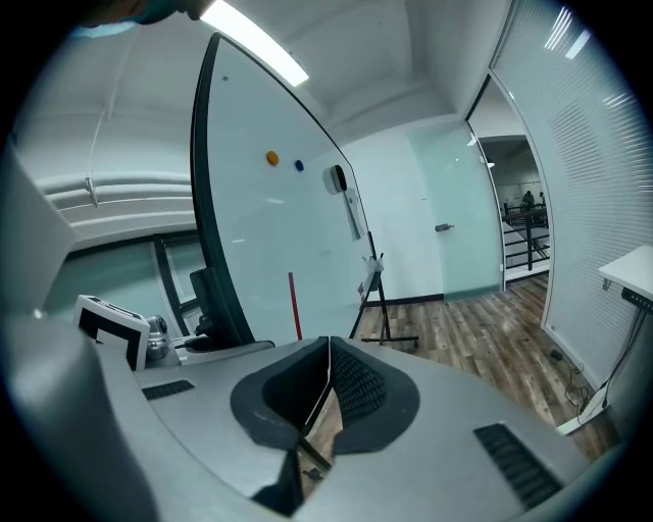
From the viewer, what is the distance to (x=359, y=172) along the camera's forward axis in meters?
2.027

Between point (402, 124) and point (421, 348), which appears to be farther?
point (402, 124)

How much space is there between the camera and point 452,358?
973 millimetres

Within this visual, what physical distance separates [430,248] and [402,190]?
33.42 inches

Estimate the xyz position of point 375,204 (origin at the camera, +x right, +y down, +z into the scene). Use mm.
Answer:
(669, -793, 2028)

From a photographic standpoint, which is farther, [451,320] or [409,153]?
[409,153]

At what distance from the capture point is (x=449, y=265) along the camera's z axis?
5.642 ft

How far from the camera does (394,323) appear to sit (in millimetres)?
1759

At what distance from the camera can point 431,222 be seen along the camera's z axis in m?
1.739

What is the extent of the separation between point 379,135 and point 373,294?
2.369 metres

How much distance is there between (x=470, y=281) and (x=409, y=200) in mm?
1373

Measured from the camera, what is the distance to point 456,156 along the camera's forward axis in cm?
137.2

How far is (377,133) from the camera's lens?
5.794ft

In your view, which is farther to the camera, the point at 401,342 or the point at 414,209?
the point at 414,209

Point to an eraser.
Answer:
(337, 180)

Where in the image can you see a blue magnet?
(298, 164)

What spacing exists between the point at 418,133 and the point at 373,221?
1.396m

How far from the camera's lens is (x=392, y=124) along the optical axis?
169.8cm

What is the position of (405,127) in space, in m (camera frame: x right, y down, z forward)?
(1.052, -1.812, 1.571)

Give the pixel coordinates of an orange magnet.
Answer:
[272,158]
